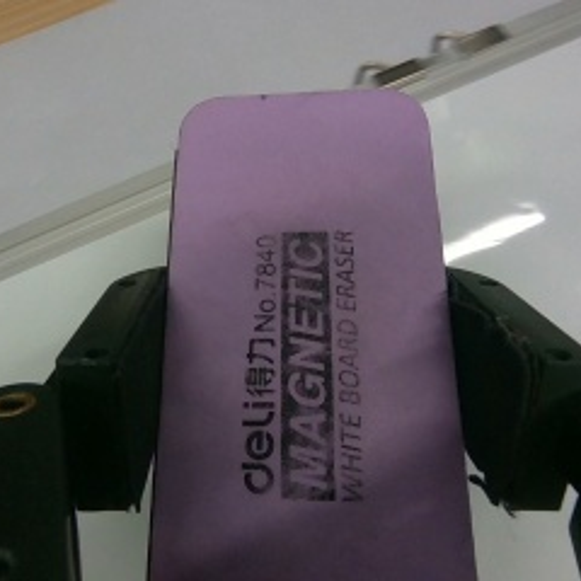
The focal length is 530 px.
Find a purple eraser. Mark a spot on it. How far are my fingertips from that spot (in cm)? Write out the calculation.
Where the fingertips would meet: pixel (299, 320), depth ≈ 11.2 cm
Purple eraser: pixel (311, 463), depth ≈ 7.4 cm
Forward = object depth - fingertip depth = 7.4 - 11.2 = -3.8 cm
Right of the fingertips ≈ -0.2 cm
Down from the fingertips ≈ 1.8 cm
Straight-line distance = sqrt(forward^2 + right^2 + down^2) = sqrt((-3.8)^2 + (-0.2)^2 + 1.8^2) = 4.2 cm
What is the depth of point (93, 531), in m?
0.137
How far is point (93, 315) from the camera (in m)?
0.077
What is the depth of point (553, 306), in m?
0.148
